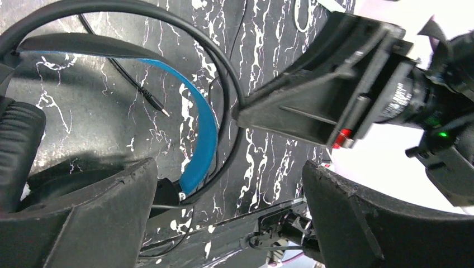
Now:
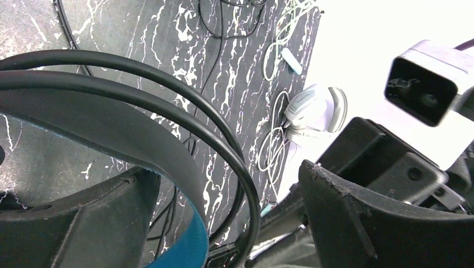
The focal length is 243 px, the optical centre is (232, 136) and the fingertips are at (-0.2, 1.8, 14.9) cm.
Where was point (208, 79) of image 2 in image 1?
[234, 42]
